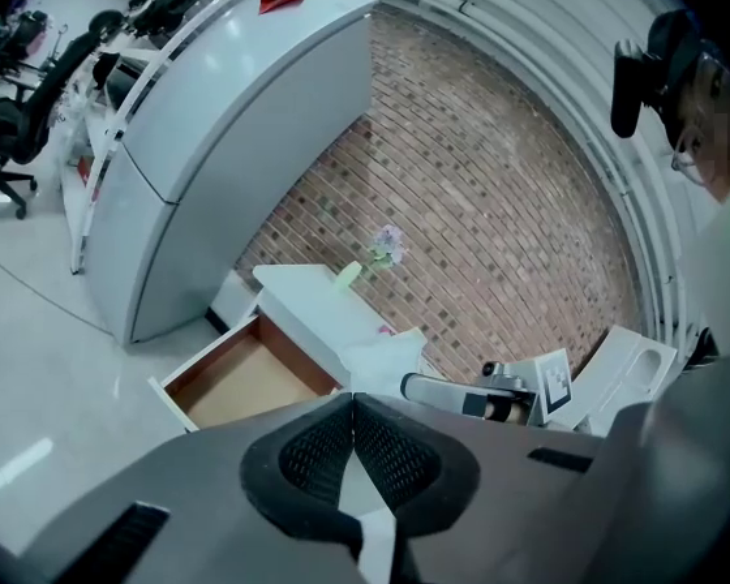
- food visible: 0.
- nearest pick (the drawer, the spot at pixel (385,260)): The drawer.
- more remote of the spot at pixel (320,121) and the spot at pixel (502,372): The spot at pixel (320,121).
